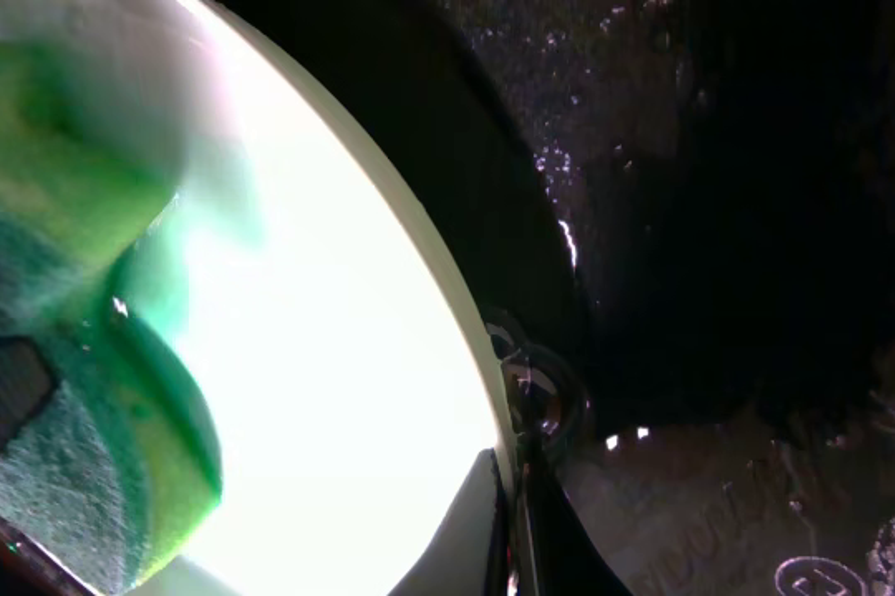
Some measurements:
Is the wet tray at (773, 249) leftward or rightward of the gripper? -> Right.
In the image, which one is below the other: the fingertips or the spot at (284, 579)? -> The spot at (284, 579).
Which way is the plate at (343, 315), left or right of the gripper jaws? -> Left.
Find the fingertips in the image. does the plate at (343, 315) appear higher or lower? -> Higher.
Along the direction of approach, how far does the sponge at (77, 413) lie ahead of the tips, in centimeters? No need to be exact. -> Approx. 3 centimeters.
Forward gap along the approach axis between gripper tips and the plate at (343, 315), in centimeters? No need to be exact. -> Approx. 2 centimeters.
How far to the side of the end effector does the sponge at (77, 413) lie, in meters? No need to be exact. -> 0.10 meters left.
